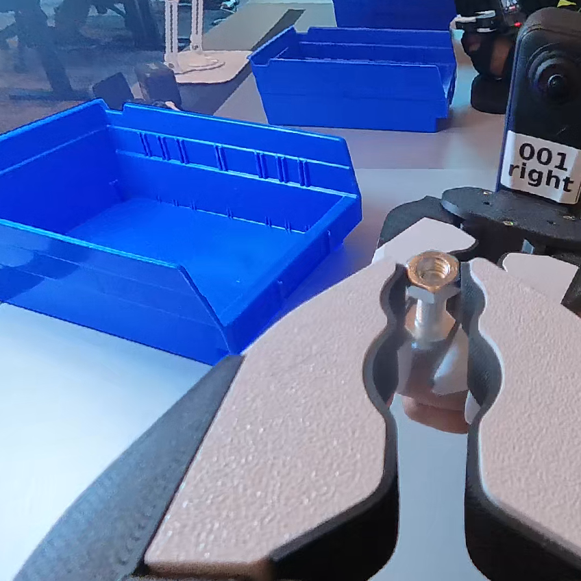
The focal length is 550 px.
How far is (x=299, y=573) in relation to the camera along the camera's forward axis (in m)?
0.066

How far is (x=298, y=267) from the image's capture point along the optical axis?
44.7 centimetres

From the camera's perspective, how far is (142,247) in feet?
1.925

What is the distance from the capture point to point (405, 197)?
1.996ft

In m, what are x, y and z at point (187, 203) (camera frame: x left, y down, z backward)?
(0.096, -0.092, -0.635)

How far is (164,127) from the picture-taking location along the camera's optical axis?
60.1 centimetres

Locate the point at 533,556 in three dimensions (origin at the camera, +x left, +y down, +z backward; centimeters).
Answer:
(-3.0, 3.3, -6.2)

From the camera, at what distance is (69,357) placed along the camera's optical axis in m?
0.473

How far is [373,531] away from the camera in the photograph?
0.230ft

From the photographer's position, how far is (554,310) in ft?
0.322

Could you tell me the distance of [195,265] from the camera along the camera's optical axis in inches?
21.56
